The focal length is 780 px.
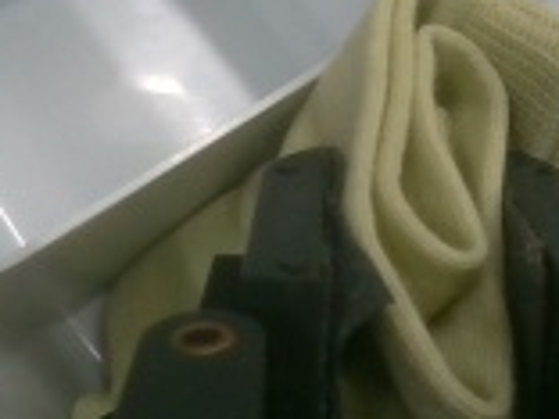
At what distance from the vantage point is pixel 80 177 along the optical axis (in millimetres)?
158

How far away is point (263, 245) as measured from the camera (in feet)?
0.255

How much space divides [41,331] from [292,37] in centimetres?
7.6

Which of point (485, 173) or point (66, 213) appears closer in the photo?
point (485, 173)

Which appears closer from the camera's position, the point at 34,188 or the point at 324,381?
the point at 324,381

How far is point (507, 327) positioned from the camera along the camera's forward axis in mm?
82

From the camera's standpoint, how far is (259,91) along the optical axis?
0.166 meters

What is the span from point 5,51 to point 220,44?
1.72 inches

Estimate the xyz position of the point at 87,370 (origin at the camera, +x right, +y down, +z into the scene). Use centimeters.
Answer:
(-3.4, 2.9, 14.5)

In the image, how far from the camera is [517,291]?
80mm

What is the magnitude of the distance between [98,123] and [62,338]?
1.70 inches

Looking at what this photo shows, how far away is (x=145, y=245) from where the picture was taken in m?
0.127

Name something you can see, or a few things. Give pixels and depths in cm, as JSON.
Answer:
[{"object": "rolled pale yellow sock", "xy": [435, 177], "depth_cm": 8.7}]

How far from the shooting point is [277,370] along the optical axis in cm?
7.3

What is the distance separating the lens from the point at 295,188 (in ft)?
0.290

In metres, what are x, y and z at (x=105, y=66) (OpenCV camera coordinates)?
(-0.036, -0.030, 0.163)
